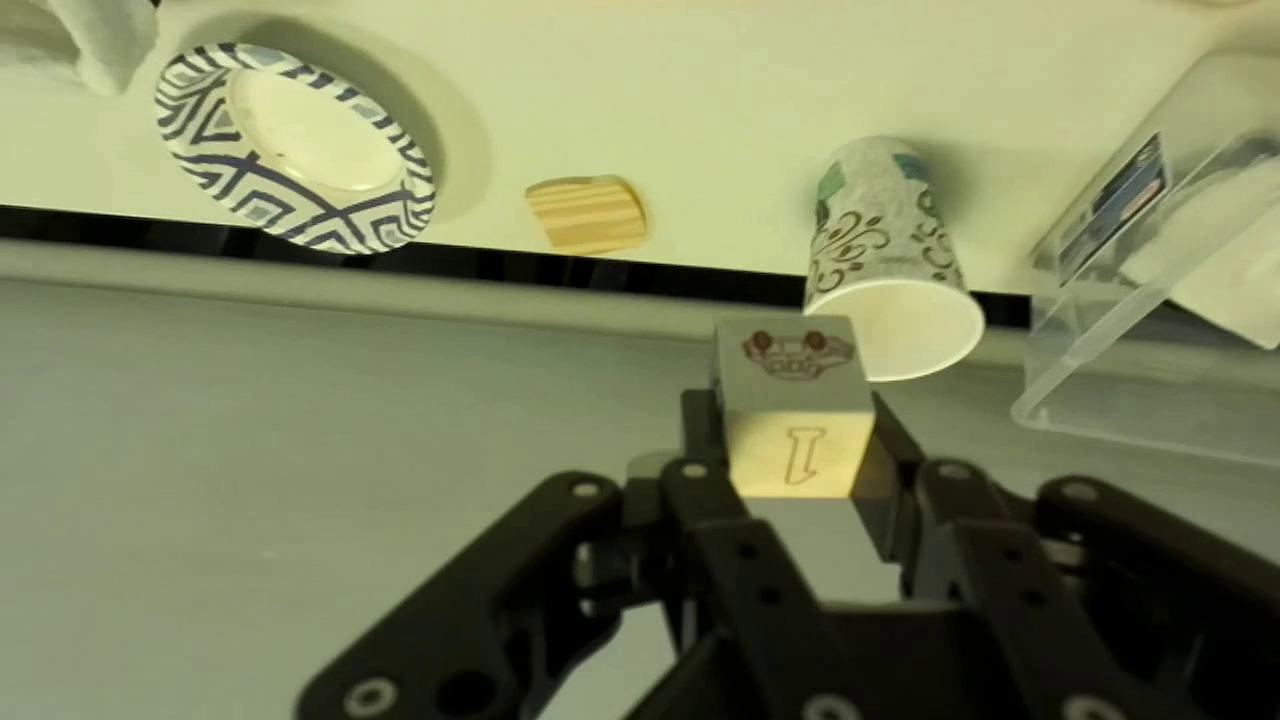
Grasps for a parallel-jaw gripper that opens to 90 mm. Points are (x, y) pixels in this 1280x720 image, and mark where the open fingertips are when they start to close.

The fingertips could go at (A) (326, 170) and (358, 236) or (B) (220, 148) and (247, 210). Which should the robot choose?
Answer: A

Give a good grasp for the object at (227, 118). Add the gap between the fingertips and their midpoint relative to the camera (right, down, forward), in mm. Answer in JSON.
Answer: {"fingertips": [[361, 156], [450, 206]], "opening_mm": 59, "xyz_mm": [-147, -113, 456]}

